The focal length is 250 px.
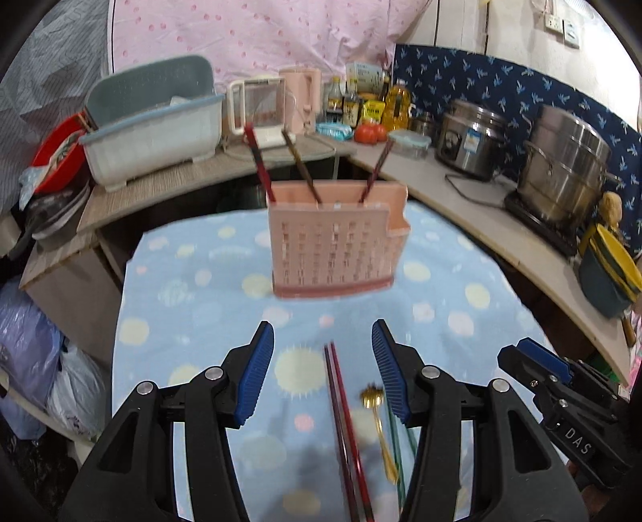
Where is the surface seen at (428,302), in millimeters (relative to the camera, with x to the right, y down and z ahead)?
(167, 65, 357)

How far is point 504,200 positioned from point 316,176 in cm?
63.4

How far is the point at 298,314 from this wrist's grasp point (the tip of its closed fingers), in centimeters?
20.5

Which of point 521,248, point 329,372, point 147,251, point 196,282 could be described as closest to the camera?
point 329,372

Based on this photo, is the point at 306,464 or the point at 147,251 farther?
the point at 147,251

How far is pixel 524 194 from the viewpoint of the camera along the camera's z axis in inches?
20.96

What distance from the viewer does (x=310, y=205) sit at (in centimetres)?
32.1

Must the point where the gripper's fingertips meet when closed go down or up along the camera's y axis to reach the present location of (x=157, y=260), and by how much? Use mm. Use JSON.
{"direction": "up", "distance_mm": 35}

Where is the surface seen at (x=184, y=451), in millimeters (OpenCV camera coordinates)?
(-146, 202, 173)

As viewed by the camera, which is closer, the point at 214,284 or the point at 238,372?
the point at 238,372

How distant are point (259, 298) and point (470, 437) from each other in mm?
342

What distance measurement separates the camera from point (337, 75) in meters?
0.92

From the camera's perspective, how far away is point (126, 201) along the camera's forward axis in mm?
427

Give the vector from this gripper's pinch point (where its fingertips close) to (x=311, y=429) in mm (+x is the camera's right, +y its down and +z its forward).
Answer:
(-11, 142, 85)

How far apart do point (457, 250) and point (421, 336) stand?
9.68 inches

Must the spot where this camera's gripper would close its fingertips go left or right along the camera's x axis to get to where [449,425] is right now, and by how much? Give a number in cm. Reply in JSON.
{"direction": "right", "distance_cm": 3.6}

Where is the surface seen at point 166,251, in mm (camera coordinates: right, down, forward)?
(-290, -17, 398)

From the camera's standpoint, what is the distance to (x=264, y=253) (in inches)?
16.41

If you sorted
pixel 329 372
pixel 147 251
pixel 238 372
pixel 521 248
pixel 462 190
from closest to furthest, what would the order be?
pixel 238 372 → pixel 329 372 → pixel 147 251 → pixel 521 248 → pixel 462 190

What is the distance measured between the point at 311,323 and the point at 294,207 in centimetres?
15.4

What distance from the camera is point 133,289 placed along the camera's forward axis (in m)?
0.32

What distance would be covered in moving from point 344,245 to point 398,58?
4.238 feet

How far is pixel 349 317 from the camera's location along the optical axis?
330mm

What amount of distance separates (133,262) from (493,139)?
1.04 m

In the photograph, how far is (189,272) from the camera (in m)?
0.37

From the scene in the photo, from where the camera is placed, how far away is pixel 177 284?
1.133ft

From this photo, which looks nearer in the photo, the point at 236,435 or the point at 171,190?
the point at 236,435
